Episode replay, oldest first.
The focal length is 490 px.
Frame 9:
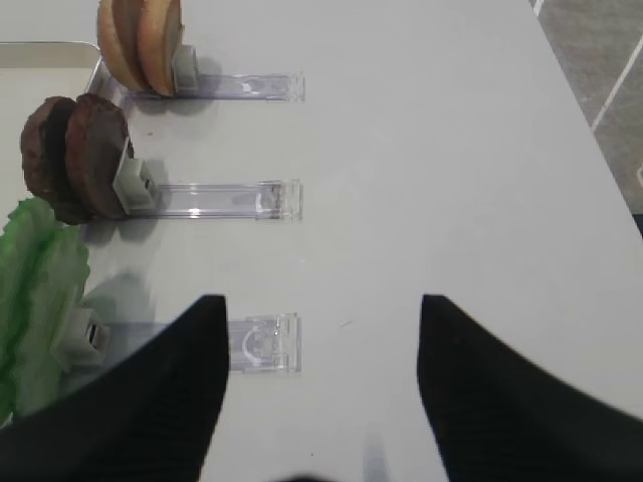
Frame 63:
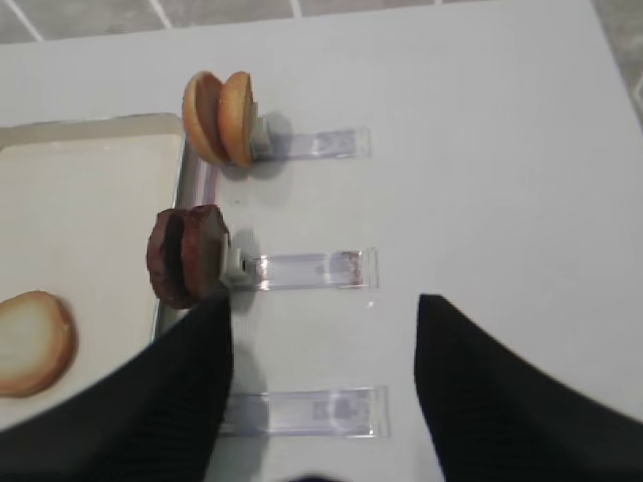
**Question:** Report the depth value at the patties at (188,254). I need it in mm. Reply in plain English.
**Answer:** The z-distance from the camera to the patties at (188,254) is 393 mm.

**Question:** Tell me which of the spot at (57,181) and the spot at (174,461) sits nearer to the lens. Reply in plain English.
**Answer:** Of the two, the spot at (57,181) and the spot at (174,461), the one nearest the camera is the spot at (174,461).

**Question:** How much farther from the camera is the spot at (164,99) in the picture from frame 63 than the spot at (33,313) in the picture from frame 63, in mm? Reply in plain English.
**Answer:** With the spot at (33,313) in the picture from frame 63 set to zero depth, the spot at (164,99) in the picture from frame 63 sits at 128 mm.

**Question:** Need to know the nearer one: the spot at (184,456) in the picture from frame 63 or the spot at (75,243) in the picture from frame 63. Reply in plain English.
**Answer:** Of the spot at (75,243) in the picture from frame 63 and the spot at (184,456) in the picture from frame 63, the one nearer the lens is the spot at (184,456) in the picture from frame 63.

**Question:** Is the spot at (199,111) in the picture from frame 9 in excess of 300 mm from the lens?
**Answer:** Yes.

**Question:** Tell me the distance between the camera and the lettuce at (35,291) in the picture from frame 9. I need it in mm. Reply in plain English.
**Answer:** The range from the camera to the lettuce at (35,291) in the picture from frame 9 is 245 mm.

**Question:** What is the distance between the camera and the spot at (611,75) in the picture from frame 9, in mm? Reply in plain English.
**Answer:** As far as I can tell, the spot at (611,75) in the picture from frame 9 is 1754 mm from the camera.

